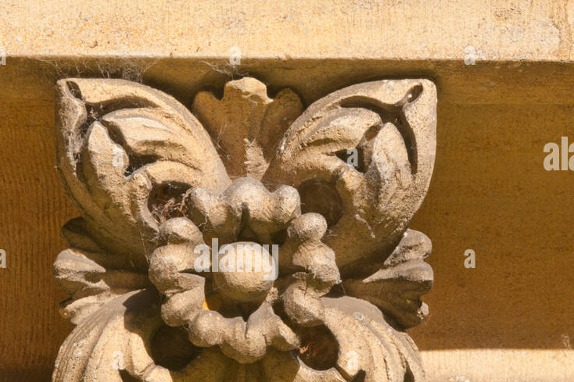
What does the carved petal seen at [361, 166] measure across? approximately 70 mm
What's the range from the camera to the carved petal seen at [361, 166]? approximately 664 mm
